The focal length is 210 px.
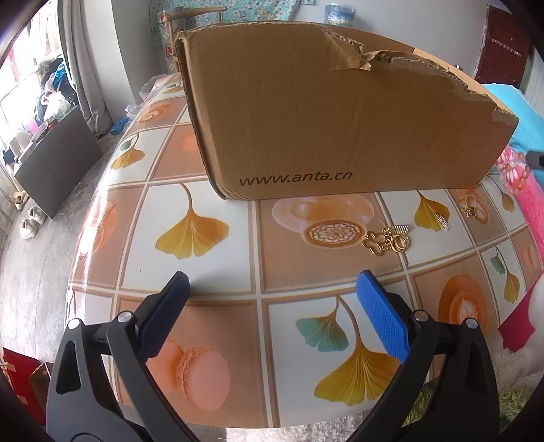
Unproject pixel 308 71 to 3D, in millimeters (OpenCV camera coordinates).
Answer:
(15, -63, 75)

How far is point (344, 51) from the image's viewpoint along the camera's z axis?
0.065 metres

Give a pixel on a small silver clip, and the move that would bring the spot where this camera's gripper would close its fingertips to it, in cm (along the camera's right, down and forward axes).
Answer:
(442,221), offset (14.8, -3.0, 0.9)

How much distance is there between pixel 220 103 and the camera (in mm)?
85

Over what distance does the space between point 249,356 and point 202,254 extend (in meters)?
0.068

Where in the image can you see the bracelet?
(515, 174)

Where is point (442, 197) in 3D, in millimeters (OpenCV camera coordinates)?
(165, -18, 155)

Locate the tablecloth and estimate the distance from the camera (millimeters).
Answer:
(204, 271), 119 millimeters

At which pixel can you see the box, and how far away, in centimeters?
(323, 129), 10.3 centimeters

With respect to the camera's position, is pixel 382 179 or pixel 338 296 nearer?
pixel 338 296

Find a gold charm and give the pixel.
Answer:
(471, 211)

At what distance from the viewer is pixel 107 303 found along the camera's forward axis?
0.099 metres

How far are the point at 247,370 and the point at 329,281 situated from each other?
69 mm

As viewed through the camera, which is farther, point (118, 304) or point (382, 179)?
point (382, 179)

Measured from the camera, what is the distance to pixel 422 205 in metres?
0.149

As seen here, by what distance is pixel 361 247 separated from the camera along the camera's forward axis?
5.06 inches

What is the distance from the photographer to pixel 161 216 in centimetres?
14.1

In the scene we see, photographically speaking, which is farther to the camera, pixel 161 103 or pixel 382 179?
pixel 161 103

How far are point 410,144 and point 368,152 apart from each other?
0.033m

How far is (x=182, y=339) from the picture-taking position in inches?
3.70

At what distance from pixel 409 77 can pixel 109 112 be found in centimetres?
182.5

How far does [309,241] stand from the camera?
0.131 meters
